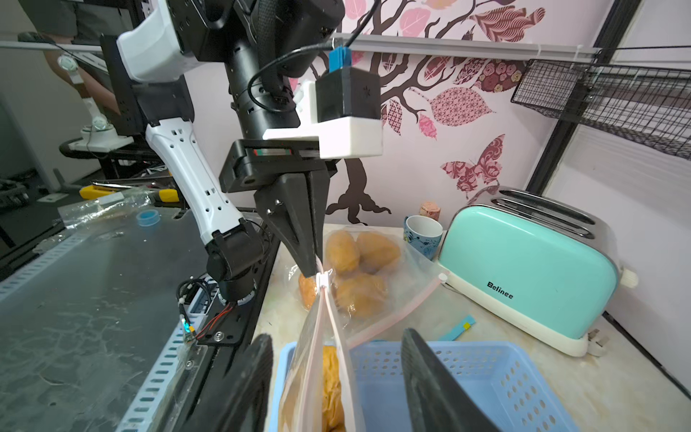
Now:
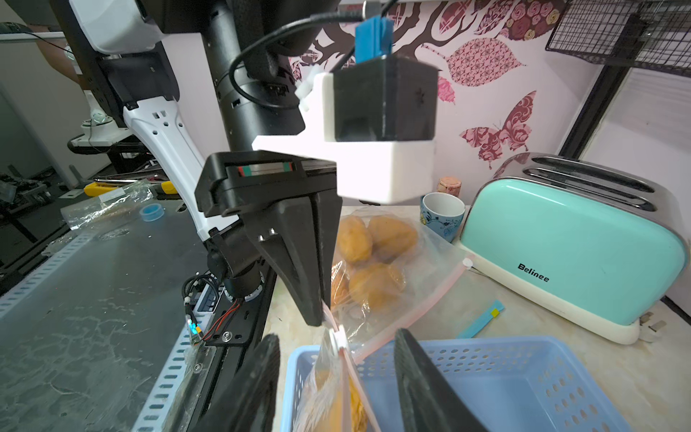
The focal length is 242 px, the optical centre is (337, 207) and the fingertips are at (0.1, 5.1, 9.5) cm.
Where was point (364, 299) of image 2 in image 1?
[351, 302]
